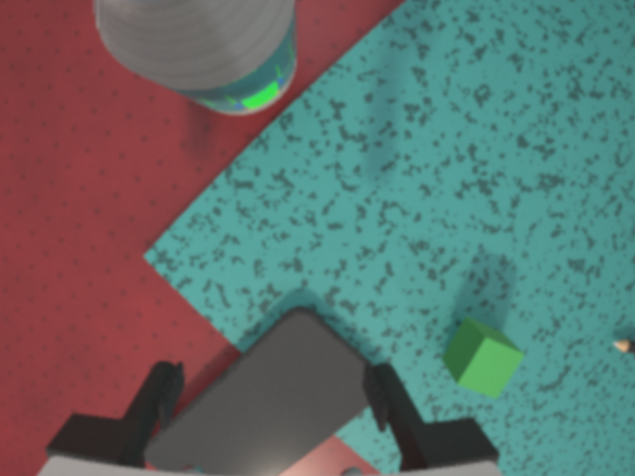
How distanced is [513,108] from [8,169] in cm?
26.8

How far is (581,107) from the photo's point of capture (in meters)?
0.187

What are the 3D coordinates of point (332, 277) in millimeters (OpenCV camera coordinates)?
(7, 19, 199)

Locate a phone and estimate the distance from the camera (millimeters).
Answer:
[268,403], 203 millimeters

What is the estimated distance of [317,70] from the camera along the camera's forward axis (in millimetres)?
182

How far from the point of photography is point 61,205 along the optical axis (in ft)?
0.620

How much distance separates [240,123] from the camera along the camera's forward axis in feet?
0.610

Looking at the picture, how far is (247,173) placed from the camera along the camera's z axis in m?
0.188

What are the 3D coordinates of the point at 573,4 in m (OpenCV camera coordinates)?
(0.144, -0.126, 0.176)

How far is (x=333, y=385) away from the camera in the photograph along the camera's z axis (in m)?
0.202

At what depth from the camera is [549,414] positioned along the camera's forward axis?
224mm

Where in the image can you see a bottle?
[196,17]

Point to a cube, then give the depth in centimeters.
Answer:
(482, 357), 18.3 centimeters

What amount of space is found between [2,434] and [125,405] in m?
0.123

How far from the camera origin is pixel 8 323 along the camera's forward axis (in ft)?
0.659

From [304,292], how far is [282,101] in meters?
0.091

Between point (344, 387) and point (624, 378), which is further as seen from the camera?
point (624, 378)

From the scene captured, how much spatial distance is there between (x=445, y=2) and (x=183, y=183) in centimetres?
15.5
